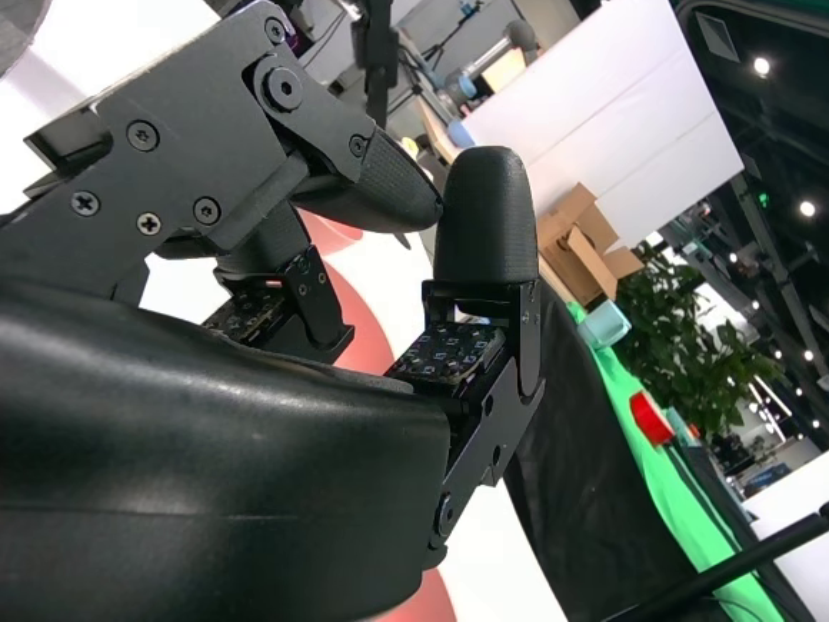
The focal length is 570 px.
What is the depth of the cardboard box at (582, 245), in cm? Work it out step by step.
Physical size ≈ 43.2 cm
Opposite edges: (553, 208), (616, 287)
Size in pixels = √((616 - 553)² + (287 - 208)²) = 101 px
Depth = focal length × physical size / size in pixels = 570 × 43.2 / 101 = 243.8 cm
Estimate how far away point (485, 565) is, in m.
0.434
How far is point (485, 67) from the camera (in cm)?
277.7
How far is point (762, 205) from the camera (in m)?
4.638
